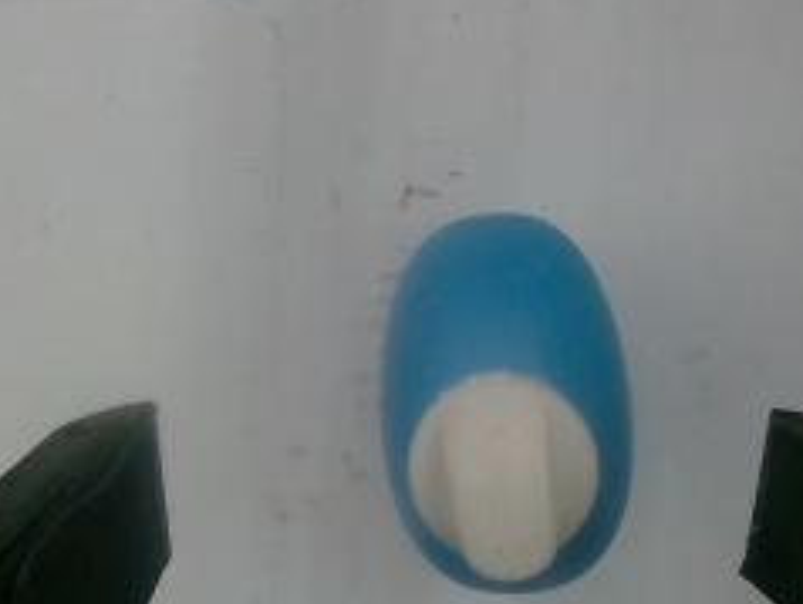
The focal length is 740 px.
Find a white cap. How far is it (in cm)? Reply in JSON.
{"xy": [504, 467], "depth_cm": 12.1}
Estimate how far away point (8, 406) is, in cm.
35.7
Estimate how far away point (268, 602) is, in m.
0.343
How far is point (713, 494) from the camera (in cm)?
30.2
